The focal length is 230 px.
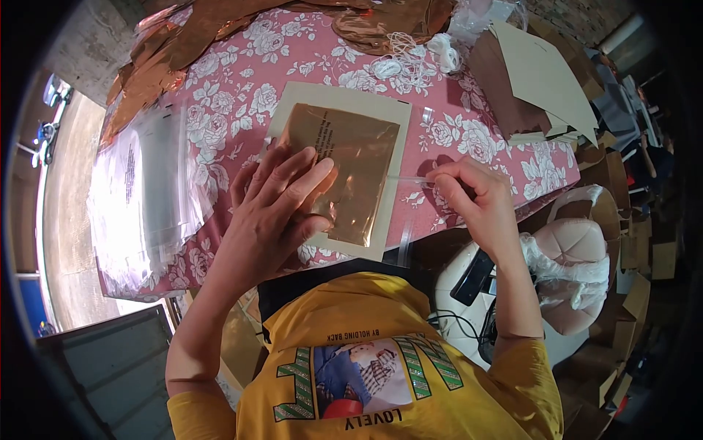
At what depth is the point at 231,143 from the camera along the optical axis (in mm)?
243

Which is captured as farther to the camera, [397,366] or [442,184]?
[442,184]

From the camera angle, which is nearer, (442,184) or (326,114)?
(442,184)

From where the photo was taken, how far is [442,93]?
264 mm

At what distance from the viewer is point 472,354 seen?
547mm

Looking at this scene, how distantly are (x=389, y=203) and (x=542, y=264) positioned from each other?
636 millimetres

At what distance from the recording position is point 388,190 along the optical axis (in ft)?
0.80

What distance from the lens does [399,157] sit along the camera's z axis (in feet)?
0.82

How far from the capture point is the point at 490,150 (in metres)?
0.26

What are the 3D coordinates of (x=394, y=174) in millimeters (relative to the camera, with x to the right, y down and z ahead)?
(44, -42, 246)

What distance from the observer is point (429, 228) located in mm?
245

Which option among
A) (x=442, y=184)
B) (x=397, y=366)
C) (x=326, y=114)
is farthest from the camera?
(x=326, y=114)

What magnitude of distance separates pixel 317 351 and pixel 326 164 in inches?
7.66

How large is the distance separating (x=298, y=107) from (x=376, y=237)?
0.18 metres

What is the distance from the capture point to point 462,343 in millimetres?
558

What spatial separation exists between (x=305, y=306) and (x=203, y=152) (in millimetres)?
298

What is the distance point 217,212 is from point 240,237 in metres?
0.07

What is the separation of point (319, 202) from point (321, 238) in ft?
0.13

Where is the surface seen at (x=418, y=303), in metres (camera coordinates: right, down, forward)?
(0.132, 0.189, 0.431)

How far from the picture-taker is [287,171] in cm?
21.1

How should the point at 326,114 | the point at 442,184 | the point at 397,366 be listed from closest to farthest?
1. the point at 397,366
2. the point at 442,184
3. the point at 326,114

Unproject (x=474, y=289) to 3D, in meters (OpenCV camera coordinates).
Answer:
(0.348, 0.224, 0.560)
